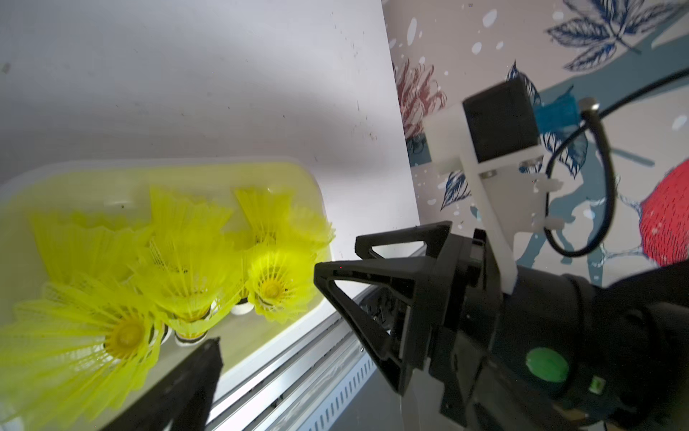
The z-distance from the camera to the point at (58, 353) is 0.133 meters.
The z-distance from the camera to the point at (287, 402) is 0.291 meters.
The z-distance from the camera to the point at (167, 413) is 0.066 meters.
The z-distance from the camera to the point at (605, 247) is 0.515 meters.
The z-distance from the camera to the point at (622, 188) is 0.494 meters.
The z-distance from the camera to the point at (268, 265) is 0.237 meters.
